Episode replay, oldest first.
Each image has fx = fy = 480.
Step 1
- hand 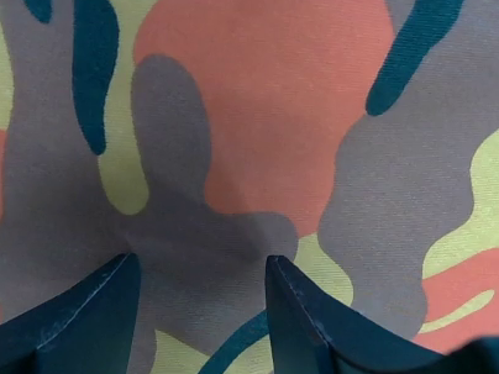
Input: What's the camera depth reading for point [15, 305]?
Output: The z-distance from the camera to point [15, 305] is 13.6 cm.
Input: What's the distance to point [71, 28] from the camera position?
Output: The z-distance from the camera to point [71, 28] is 12.1 cm.
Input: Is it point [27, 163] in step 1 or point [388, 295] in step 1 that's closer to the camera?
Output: Between point [388, 295] in step 1 and point [27, 163] in step 1, the nearer to the camera turns out to be point [27, 163] in step 1.
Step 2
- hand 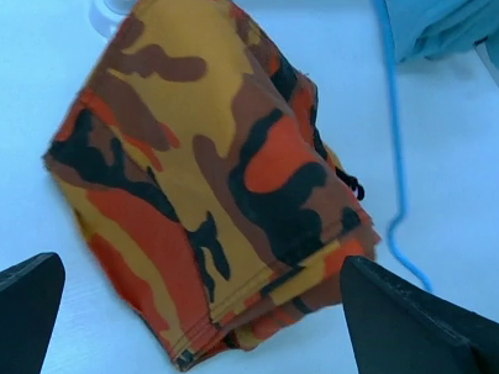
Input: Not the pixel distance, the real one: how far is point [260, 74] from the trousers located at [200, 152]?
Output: Measured point to point, point [260, 74] and the trousers located at [200, 152] are 5.9 cm apart.
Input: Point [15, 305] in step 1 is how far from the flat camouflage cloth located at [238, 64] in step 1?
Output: The 3D distance between the flat camouflage cloth located at [238, 64] in step 1 and point [15, 305] in step 1 comes to 9.5 cm.
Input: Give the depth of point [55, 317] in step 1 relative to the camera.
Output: The depth of point [55, 317] in step 1 is 9.0 cm.
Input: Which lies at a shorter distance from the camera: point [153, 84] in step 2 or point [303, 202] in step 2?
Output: From the camera's viewpoint, the closer of point [153, 84] in step 2 and point [303, 202] in step 2 is point [303, 202] in step 2.
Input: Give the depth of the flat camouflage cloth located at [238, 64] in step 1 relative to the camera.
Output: Seen from the camera, the flat camouflage cloth located at [238, 64] in step 1 lies at a depth of 13.5 cm.
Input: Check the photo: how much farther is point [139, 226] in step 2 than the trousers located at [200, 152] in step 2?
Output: The additional distance from the camera to point [139, 226] in step 2, beyond the trousers located at [200, 152] in step 2, is 7.3 cm.
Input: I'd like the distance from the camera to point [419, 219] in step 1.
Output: In camera coordinates, point [419, 219] in step 1 has a depth of 17.0 cm.
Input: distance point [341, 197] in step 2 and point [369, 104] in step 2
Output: The estimated distance from point [369, 104] in step 2 to point [341, 197] in step 2 is 40.4 cm.
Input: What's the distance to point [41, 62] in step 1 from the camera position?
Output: Point [41, 62] in step 1 lies at roughly 12.1 cm from the camera.
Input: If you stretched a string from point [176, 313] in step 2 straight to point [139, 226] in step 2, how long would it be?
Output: The real-world distance between point [176, 313] in step 2 and point [139, 226] in step 2 is approximately 7.4 cm.
